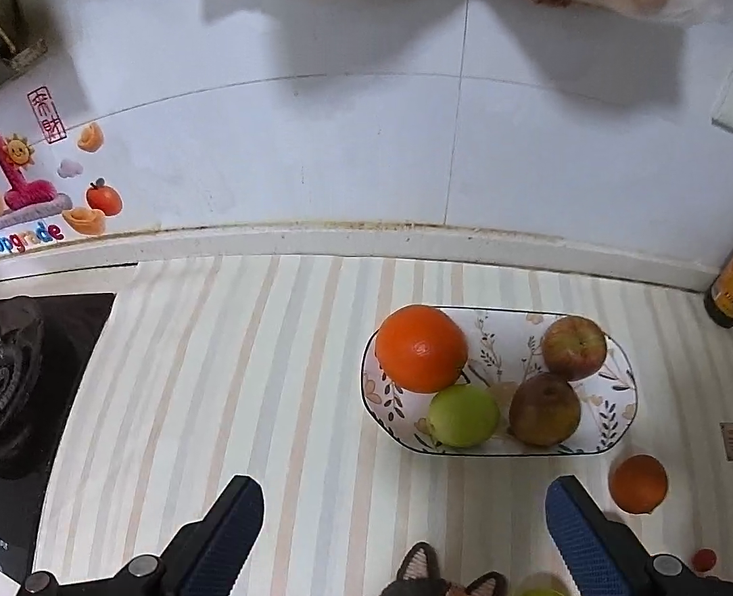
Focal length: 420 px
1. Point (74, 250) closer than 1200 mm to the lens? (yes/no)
yes
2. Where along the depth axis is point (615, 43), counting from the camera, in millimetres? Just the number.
266
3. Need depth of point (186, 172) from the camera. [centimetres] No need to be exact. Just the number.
44
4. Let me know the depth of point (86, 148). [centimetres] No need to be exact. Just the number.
40
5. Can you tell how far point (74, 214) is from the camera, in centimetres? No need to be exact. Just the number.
49
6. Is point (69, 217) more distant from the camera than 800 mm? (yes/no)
no
